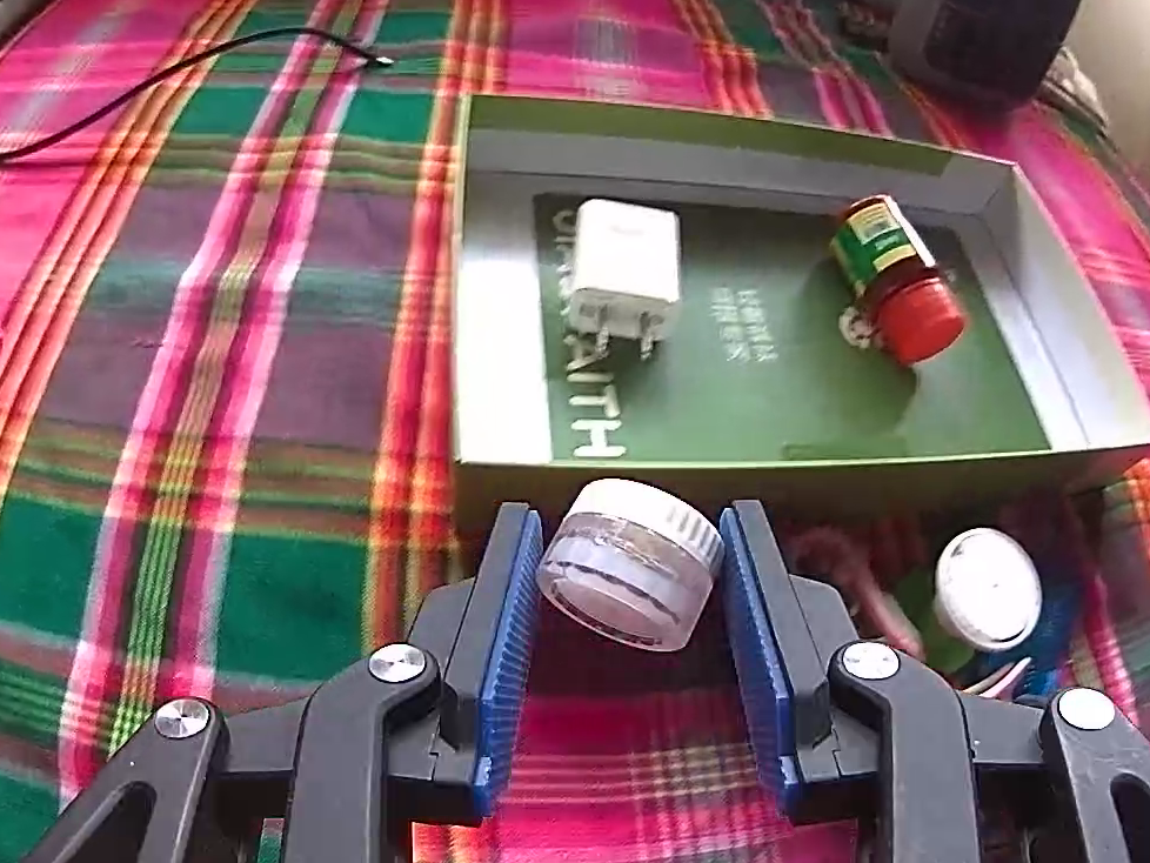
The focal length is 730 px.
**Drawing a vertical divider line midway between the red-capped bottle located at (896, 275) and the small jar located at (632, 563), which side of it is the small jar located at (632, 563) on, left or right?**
Left

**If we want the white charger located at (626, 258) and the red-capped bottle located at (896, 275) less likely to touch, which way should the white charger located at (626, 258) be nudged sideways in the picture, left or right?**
Left

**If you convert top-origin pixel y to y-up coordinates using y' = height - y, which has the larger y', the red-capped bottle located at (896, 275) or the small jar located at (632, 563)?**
The red-capped bottle

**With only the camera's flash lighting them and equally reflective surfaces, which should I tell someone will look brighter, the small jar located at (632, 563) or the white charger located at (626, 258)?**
The small jar

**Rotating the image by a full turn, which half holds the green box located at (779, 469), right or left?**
Right

